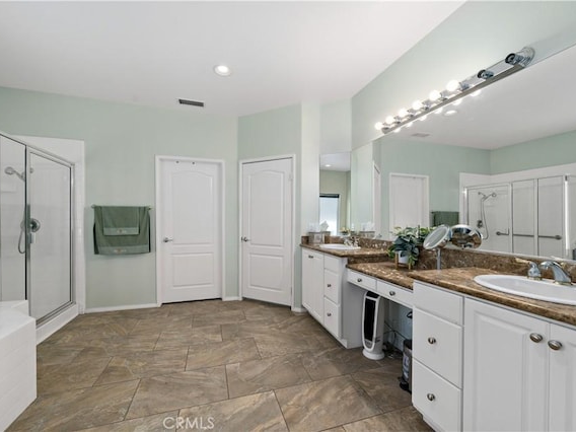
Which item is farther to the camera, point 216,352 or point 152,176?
point 152,176

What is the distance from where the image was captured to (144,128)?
3.31 m

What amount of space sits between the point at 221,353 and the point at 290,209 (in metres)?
1.77

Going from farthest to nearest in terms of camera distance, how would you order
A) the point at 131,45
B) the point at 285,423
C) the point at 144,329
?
the point at 144,329 → the point at 131,45 → the point at 285,423

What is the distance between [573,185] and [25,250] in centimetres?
399

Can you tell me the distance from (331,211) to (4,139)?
3153 mm

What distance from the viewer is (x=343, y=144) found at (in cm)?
327

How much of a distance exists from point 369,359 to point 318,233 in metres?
1.48

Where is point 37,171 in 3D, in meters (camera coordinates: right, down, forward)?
(-2.47, -0.43, 2.56)

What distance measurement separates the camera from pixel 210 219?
364cm

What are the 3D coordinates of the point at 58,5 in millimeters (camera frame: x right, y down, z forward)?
(-1553, -1423, 1761)

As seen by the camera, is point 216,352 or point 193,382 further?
point 216,352

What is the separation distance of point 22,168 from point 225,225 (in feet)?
6.78

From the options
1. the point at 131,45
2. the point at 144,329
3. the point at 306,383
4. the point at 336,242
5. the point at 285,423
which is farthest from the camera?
the point at 336,242

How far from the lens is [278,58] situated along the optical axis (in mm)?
2354

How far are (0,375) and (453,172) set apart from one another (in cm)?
298

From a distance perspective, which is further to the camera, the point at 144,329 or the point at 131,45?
the point at 144,329

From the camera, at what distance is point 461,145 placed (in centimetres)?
180

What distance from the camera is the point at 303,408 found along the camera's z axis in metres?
1.58

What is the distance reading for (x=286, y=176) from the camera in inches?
132

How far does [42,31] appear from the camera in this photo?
6.57 ft

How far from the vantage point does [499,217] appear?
5.23ft

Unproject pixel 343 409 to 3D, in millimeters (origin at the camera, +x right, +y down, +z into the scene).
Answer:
(333, 1165, 1575)
